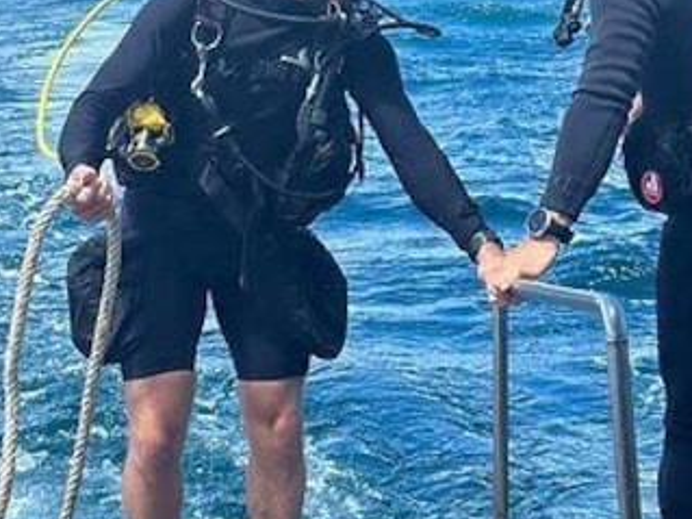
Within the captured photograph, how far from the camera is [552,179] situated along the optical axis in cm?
371

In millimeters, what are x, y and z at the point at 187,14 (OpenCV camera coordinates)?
(-393, -612, 4179)

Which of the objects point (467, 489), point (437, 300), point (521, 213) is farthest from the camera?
point (521, 213)

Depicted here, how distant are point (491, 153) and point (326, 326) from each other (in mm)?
15723

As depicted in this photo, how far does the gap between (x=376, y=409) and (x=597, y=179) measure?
245 inches

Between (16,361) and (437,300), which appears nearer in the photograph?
(16,361)

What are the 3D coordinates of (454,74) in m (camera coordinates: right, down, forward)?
(1.87, -3.18, 28.56)

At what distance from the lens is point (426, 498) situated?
834cm

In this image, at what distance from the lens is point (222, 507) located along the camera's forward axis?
323 inches

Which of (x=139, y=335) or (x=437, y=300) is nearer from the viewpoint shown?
(x=139, y=335)

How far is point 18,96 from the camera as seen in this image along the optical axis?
76.6ft

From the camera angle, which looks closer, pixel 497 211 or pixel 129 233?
pixel 129 233

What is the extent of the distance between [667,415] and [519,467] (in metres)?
4.82

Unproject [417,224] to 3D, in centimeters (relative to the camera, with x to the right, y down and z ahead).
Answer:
(67, -33, 1553)

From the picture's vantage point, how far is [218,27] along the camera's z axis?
13.6ft

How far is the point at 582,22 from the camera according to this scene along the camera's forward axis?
13.3 ft

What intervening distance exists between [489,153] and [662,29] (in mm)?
16127

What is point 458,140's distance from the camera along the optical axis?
21095 mm

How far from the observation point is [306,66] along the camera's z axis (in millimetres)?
4180

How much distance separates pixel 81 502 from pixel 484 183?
33.2ft

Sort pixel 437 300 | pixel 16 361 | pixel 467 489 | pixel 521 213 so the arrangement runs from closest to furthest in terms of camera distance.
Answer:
1. pixel 16 361
2. pixel 467 489
3. pixel 437 300
4. pixel 521 213

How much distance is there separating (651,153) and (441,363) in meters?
7.01

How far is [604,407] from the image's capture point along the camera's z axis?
962 cm
